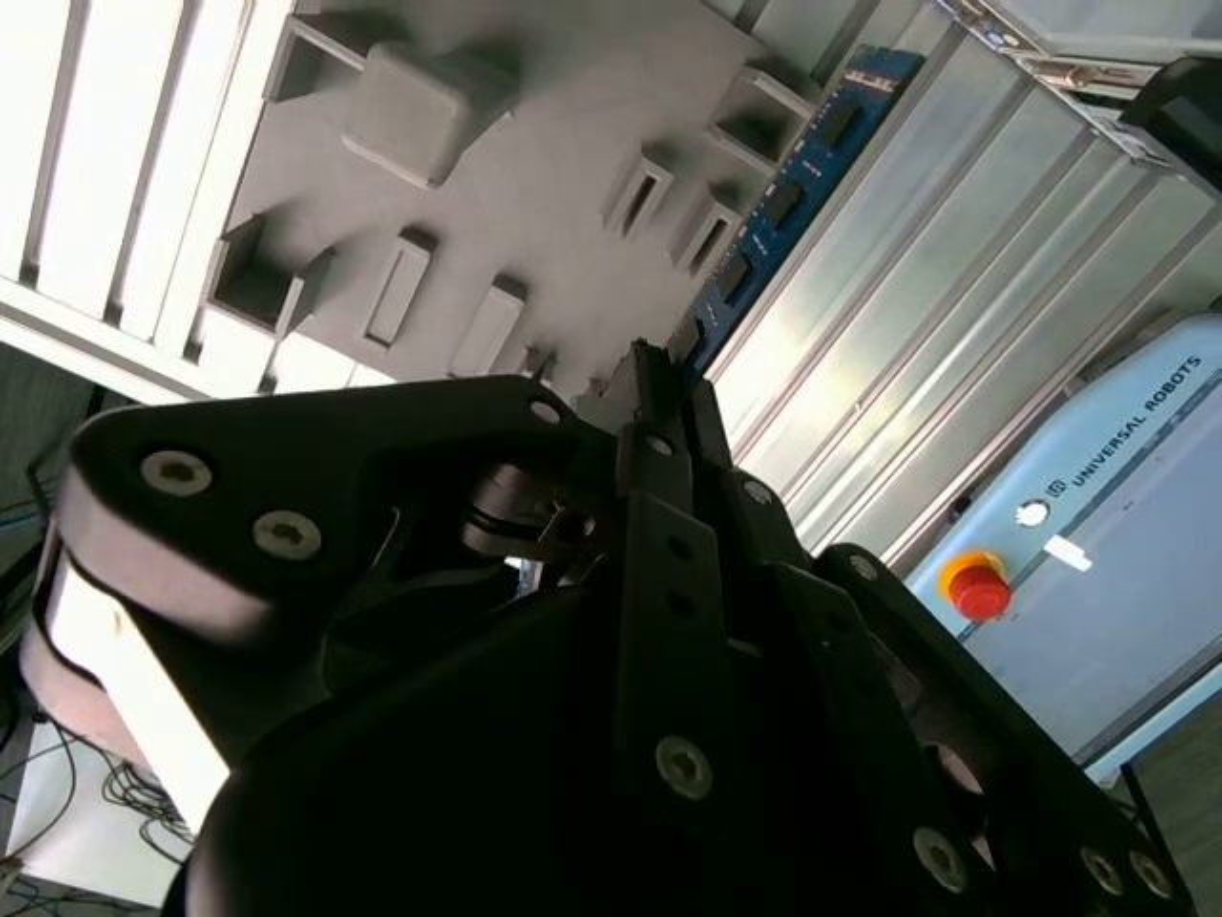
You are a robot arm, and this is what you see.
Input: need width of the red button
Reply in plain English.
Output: A grasp on the red button requires a jaw opening of about 3.0cm.
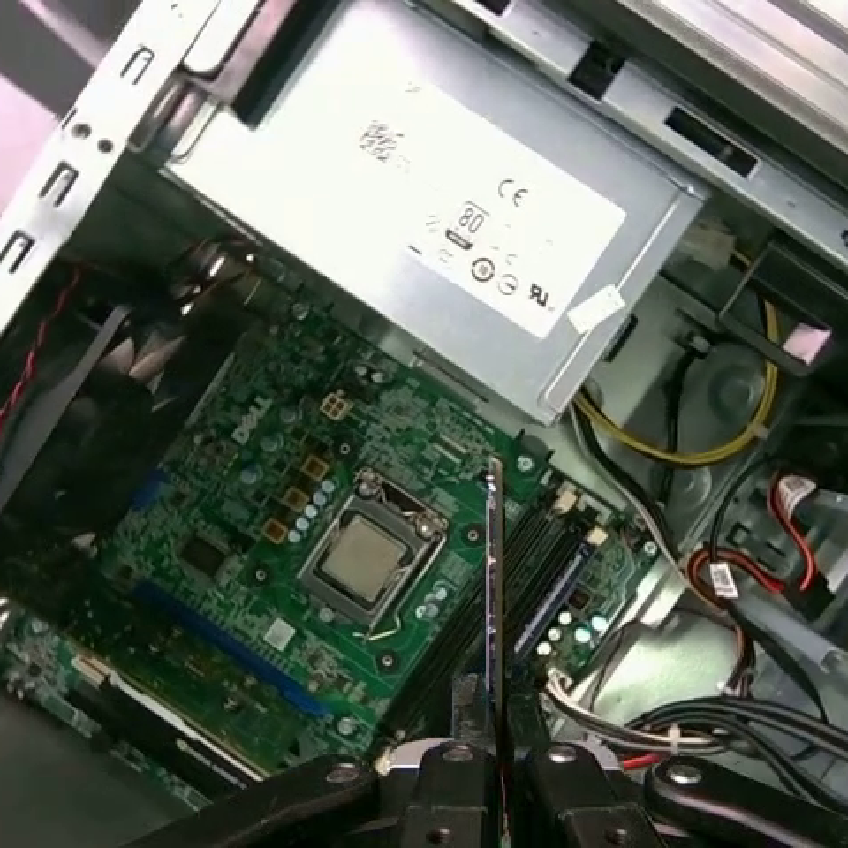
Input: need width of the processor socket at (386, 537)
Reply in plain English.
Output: A grasp on the processor socket at (386, 537) requires a jaw opening of about 4.8cm.
